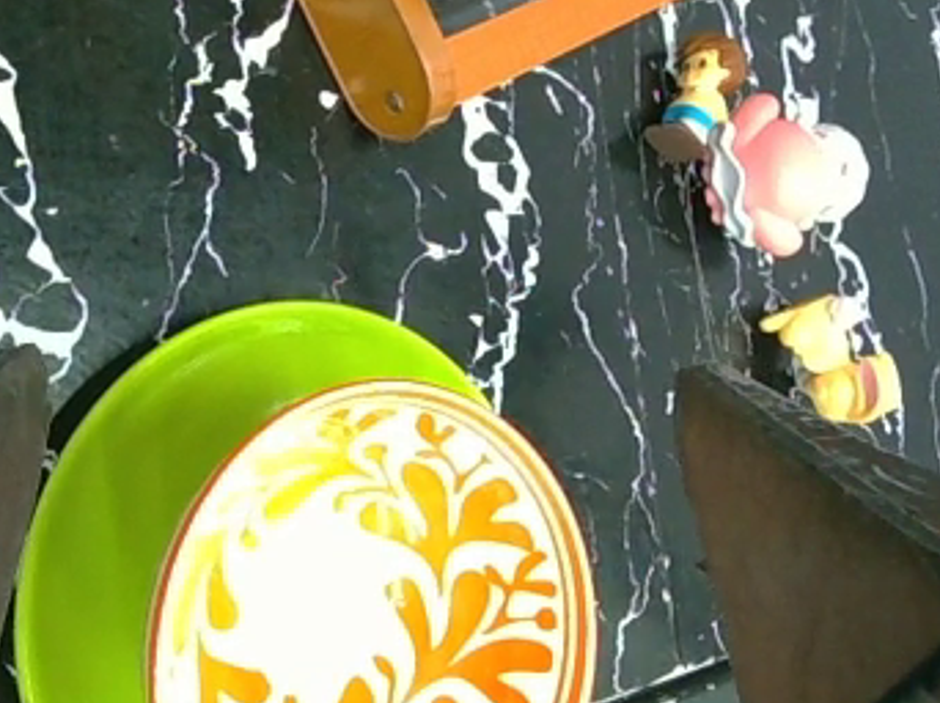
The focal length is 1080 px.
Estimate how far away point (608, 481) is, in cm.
35.6
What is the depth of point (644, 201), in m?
0.387
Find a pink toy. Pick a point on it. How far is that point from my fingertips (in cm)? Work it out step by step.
Where the fingertips would meet: pixel (366, 382), depth ≈ 14.9 cm
Pink toy: pixel (790, 171), depth ≈ 38.3 cm
Forward = object depth − fingertip depth = 38.3 − 14.9 = 23.4 cm
Right of the fingertips ≈ 14.9 cm
Down from the fingertips ≈ -4.5 cm
Straight-line distance = √(forward² + right² + down²) = √(23.4² + 14.9² + (-4.5)²) = 28.1 cm
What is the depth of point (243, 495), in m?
0.255
